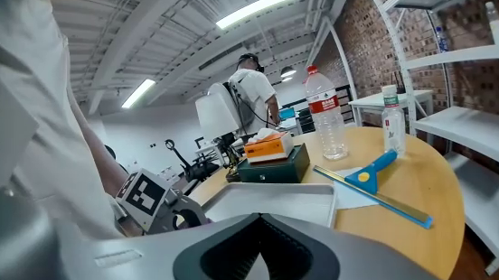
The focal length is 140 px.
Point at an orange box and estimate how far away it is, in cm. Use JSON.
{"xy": [274, 146], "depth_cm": 41.9}
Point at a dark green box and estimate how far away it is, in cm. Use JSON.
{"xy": [281, 171], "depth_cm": 40.0}
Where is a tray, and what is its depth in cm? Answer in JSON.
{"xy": [310, 203], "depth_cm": 28.1}
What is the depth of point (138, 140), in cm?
279.4
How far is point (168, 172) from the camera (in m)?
3.297
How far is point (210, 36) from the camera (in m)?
2.188
